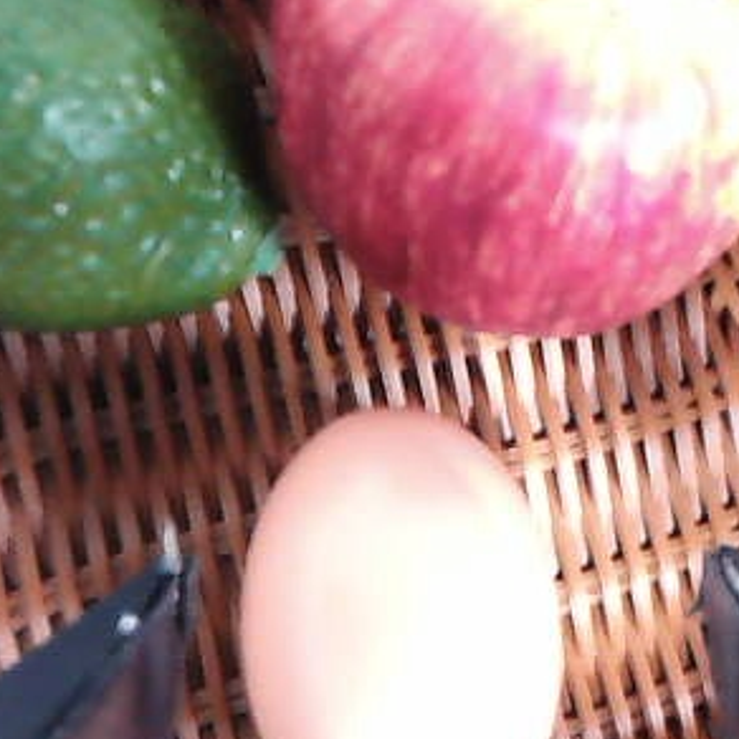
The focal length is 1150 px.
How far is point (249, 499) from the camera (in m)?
0.19
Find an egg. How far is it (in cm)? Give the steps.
Position in the image: (403, 633)
Opposite edges: (241, 637), (560, 637)
Span in the image = 560 - 241 = 319 px
True span: about 4.2 cm
Depth = focal length * true span / span in the image = 1150 * 4.2 / 319 = 15.1 cm
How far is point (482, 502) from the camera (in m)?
0.15
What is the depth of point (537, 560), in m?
0.15
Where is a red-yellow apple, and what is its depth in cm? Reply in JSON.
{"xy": [560, 13], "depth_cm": 12.1}
